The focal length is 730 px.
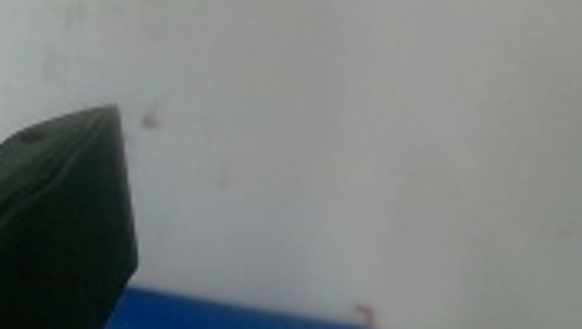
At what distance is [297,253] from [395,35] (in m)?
0.114

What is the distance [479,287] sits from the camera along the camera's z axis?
1.140 ft

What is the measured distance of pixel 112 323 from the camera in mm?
340

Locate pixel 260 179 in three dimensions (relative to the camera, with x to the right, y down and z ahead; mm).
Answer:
(-13, 6, 343)

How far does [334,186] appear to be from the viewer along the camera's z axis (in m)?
0.340

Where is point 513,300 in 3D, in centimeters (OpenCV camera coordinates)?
(10.7, 6.5, 34.8)

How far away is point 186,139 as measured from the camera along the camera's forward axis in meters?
0.341

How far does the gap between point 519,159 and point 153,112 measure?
0.548ft

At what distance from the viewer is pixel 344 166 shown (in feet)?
1.100

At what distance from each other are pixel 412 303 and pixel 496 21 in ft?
0.464

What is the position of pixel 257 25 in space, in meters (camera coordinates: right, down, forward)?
(-0.014, -0.061, 0.319)

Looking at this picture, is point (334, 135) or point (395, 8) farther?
point (334, 135)

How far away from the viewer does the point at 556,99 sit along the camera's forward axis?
0.312 metres

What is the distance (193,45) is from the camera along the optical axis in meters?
0.326

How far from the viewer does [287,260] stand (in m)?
0.356

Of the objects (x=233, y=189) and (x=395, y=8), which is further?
(x=233, y=189)

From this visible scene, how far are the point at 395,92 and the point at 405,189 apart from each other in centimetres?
4.7

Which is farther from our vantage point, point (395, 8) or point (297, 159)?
point (297, 159)

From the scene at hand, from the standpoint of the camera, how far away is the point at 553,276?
1.118ft
